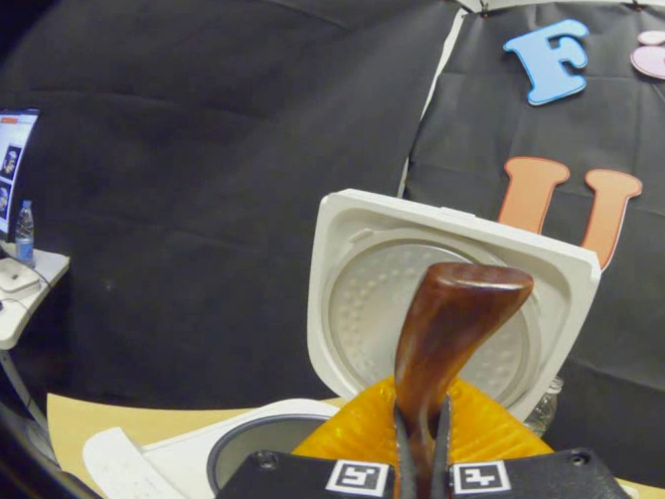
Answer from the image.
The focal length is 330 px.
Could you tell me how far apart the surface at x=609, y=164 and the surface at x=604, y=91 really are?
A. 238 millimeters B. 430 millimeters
A
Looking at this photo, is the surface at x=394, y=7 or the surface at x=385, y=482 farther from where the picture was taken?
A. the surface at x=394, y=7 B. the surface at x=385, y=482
A
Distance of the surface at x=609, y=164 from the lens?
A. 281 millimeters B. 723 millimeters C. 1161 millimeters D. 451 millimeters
D
